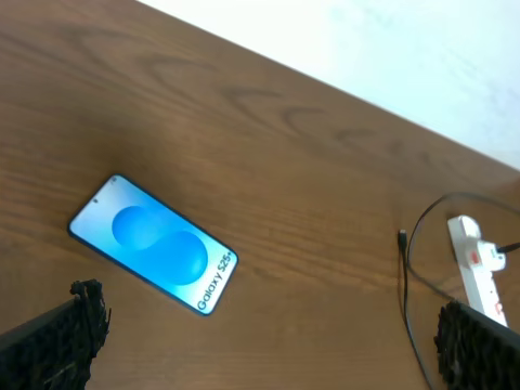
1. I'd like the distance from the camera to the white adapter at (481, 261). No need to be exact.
57 centimetres
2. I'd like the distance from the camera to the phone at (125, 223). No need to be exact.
34 centimetres
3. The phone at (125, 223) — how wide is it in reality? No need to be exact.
7 centimetres
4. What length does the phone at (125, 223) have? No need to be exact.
16 centimetres
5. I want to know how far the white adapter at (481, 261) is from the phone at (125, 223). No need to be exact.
54 centimetres
